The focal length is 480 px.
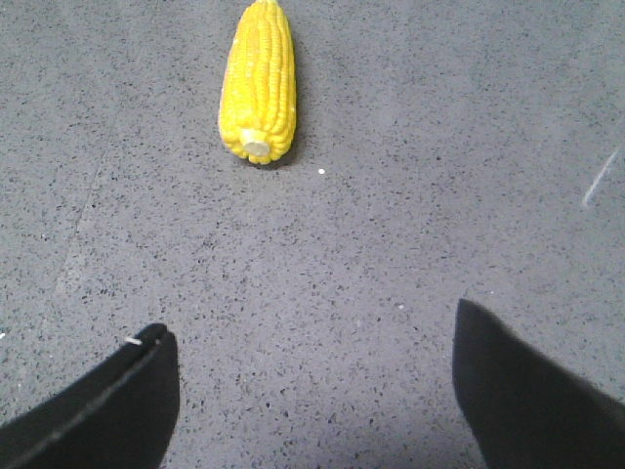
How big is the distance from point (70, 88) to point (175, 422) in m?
0.349

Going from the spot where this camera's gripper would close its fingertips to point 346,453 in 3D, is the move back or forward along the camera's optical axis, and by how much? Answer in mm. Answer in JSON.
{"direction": "forward", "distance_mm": 112}

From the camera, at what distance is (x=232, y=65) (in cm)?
33.6

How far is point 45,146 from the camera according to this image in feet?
1.138

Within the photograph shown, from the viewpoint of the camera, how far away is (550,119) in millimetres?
358

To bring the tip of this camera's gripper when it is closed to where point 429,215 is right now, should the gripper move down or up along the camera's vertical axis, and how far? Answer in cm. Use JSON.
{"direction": "up", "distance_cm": 3.7}

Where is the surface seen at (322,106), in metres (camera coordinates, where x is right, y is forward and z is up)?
(0.010, 0.371, 0.090)

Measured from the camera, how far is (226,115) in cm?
31.0

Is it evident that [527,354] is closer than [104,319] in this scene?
Yes

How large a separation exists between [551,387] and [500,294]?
0.207 meters

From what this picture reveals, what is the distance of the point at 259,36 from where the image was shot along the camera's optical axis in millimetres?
352

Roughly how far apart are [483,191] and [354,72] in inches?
5.83

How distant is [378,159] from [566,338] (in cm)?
15.9

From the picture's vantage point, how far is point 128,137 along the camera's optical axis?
0.352 metres

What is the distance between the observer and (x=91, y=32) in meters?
0.429

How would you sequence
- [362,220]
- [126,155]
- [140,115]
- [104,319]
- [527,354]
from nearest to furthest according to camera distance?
[527,354], [104,319], [362,220], [126,155], [140,115]

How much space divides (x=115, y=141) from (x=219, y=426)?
0.217 m

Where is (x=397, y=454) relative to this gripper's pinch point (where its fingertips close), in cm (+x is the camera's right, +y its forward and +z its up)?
(3.9, 11.1, -7.7)

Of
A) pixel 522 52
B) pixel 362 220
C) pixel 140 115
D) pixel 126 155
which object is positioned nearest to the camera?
pixel 362 220

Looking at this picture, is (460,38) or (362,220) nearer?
(362,220)

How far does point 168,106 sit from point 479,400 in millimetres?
330

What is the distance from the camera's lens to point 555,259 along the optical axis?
0.947 feet

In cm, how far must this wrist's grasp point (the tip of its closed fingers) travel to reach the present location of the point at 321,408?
13.8

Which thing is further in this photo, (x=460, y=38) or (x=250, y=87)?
(x=460, y=38)

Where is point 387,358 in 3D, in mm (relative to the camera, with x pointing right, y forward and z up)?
(41, 255, -71)

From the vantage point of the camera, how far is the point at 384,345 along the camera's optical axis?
0.848 ft

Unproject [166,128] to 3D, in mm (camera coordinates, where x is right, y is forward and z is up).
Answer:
(-106, 358, 70)
